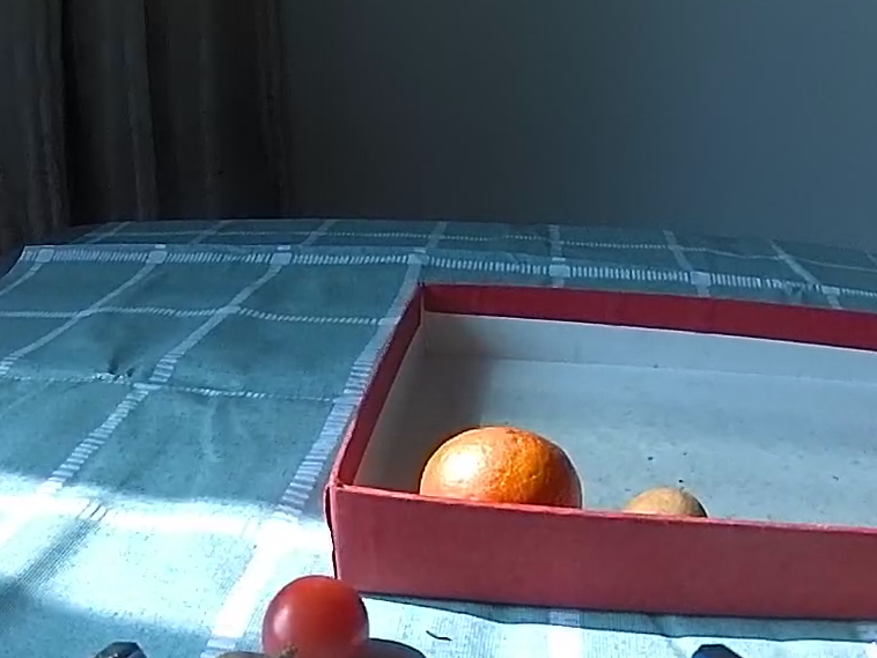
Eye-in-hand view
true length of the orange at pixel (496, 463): 3.9 centimetres
